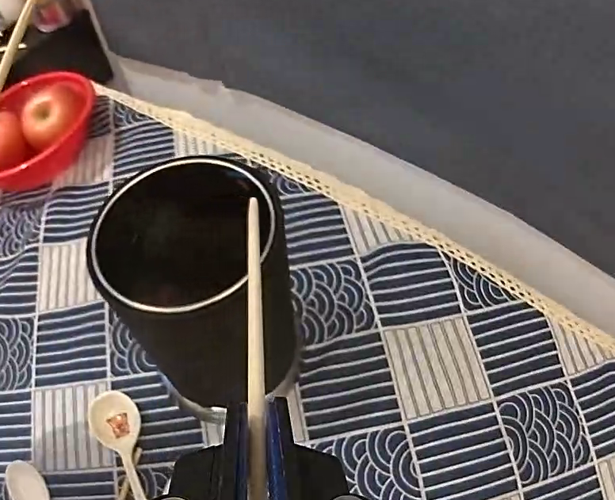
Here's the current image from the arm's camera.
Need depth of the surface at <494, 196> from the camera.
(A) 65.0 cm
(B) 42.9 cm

(B)

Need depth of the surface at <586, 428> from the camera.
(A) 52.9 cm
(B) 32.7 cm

(B)

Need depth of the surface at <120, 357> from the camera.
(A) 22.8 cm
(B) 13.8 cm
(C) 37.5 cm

(C)

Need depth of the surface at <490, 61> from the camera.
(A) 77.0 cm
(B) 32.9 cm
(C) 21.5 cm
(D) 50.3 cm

(B)

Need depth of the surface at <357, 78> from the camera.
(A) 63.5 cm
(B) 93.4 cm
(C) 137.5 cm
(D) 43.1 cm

(D)

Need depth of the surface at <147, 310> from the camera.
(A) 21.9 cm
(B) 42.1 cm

(A)

